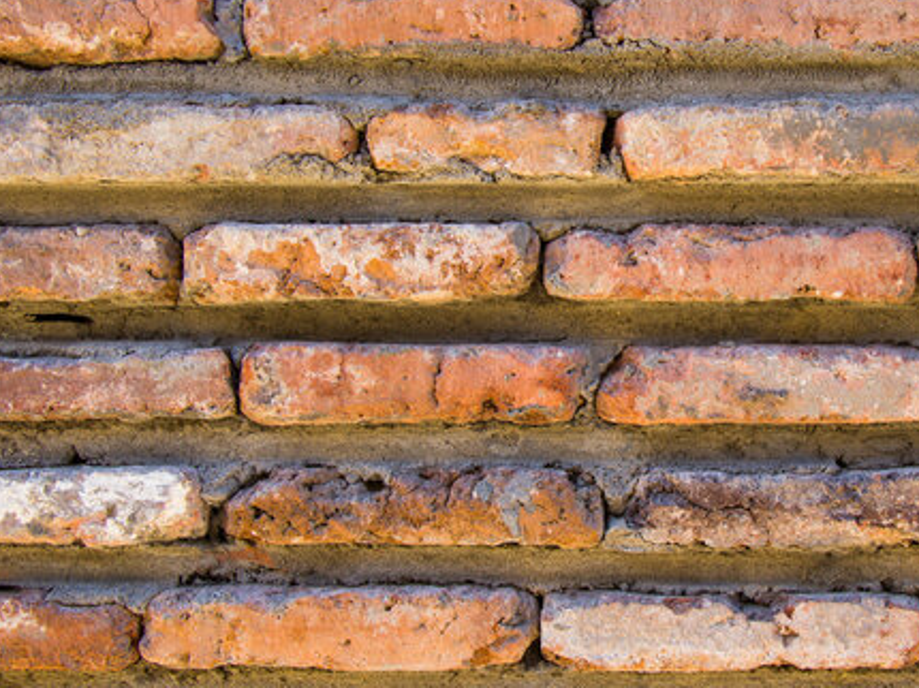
How far is the brick at pixel (336, 629) from me, looking through this camera? I need it in mm. Roughly is fine. Spell it out.

seven hundred twenty-five millimetres

What would a ruler say the brick at pixel (336, 629) is, lengthwise? I need it in mm. Roughly is fine. Spell it out.

two hundred fifty millimetres

